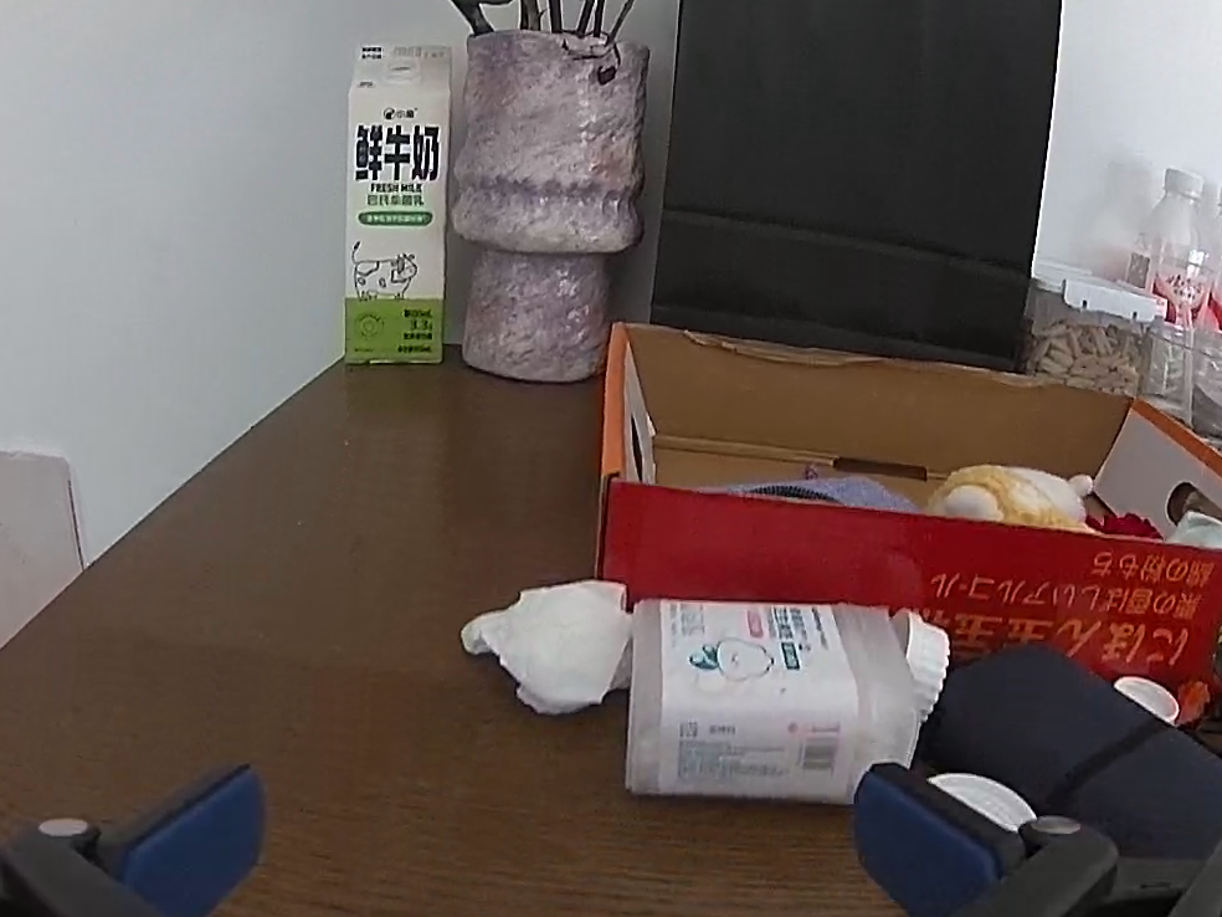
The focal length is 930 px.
Q: For a two-finger grasp, how wide is the purple vase at pixel <552, 162>, in cm?
A: 12.6 centimetres.
Q: Can you tell how far the purple vase at pixel <552, 162> is from the camera, in cm?
A: 56.8 centimetres.
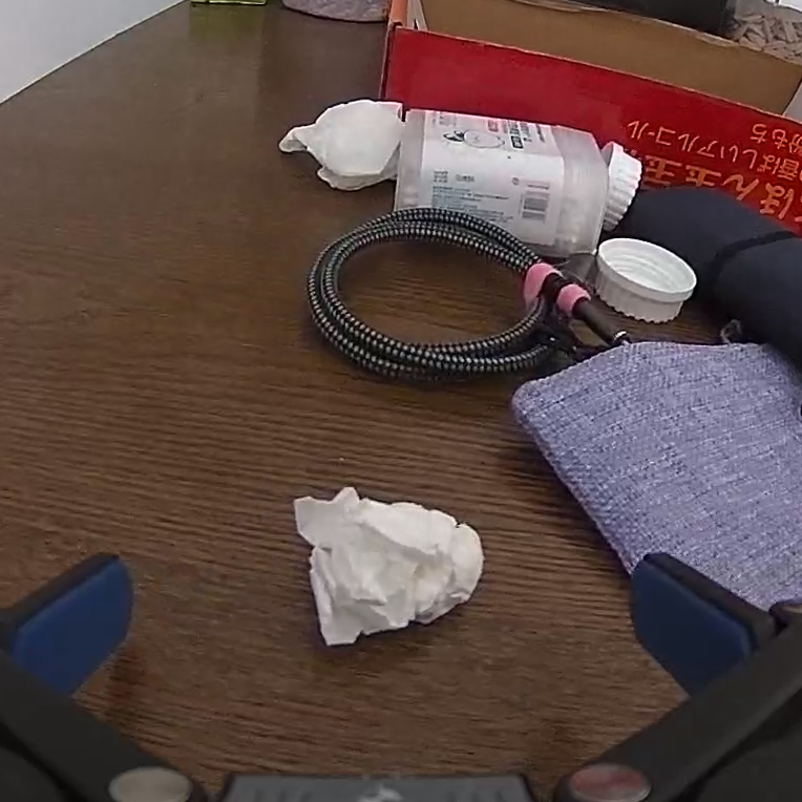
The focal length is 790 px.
Q: For a two-finger grasp, how wide is the tissue wad at pixel <386, 566>, in cm?
A: 2.7 centimetres.
Q: Can you tell how far the cardboard box at pixel <713, 111> is from the camera, in cm?
A: 34.4 centimetres.
